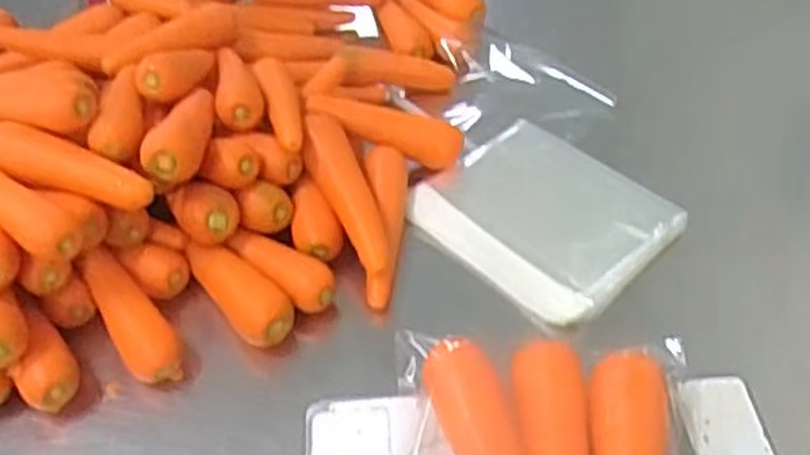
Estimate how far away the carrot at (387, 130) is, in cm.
89.3
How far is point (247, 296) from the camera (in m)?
0.751
